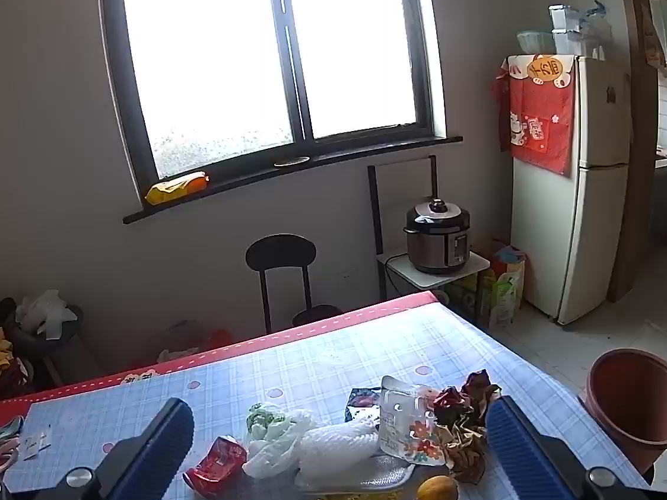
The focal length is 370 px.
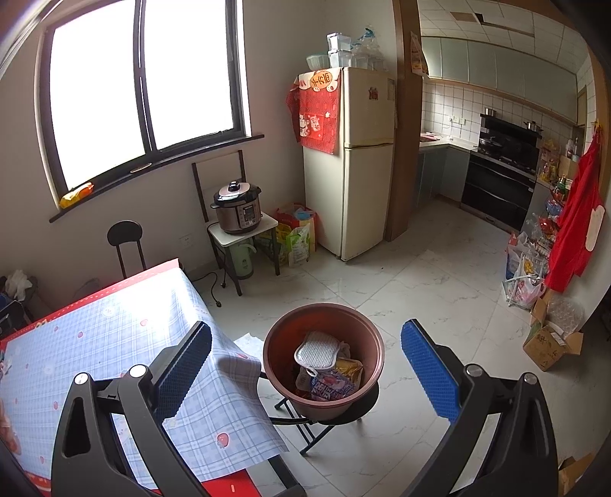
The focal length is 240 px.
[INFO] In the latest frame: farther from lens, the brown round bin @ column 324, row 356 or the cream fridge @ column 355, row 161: the cream fridge
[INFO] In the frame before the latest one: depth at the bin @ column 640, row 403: 596 mm
